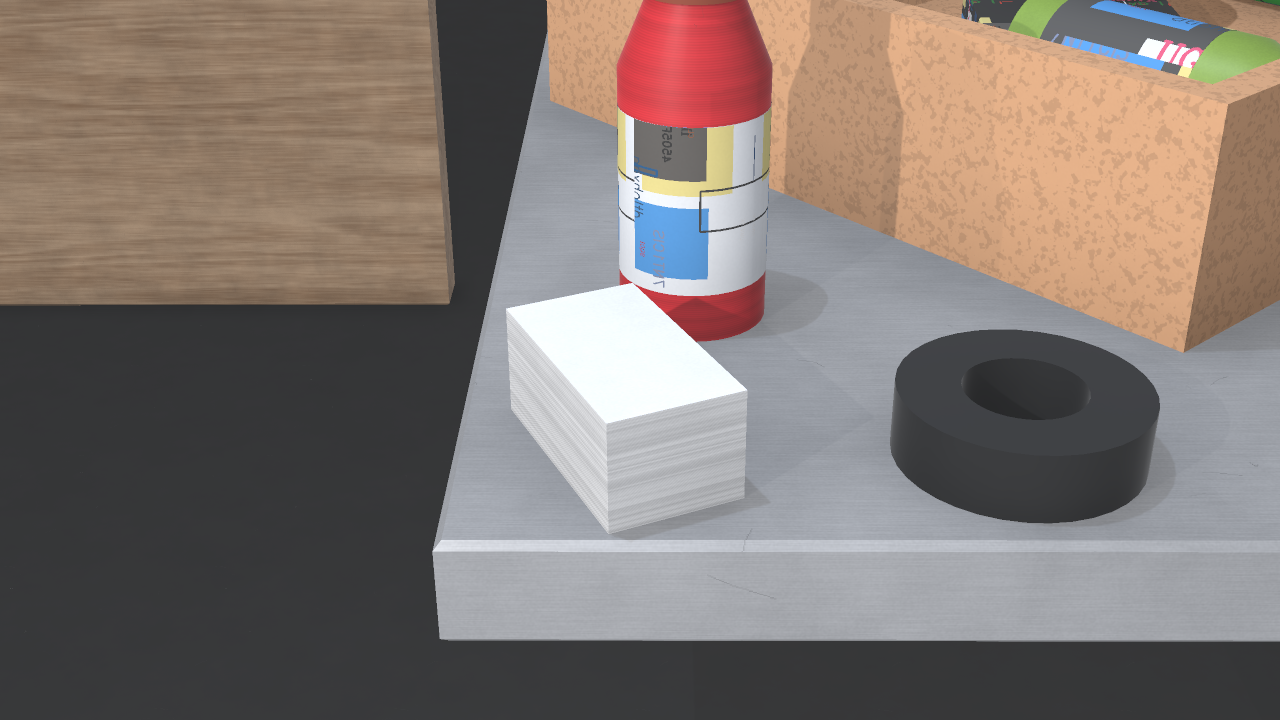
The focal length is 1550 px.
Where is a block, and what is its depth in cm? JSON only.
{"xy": [627, 406], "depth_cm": 36.3}
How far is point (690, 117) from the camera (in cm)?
42.5
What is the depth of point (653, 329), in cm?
39.8
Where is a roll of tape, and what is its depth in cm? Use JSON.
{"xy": [1017, 452], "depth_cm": 36.6}
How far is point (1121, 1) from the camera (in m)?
0.693
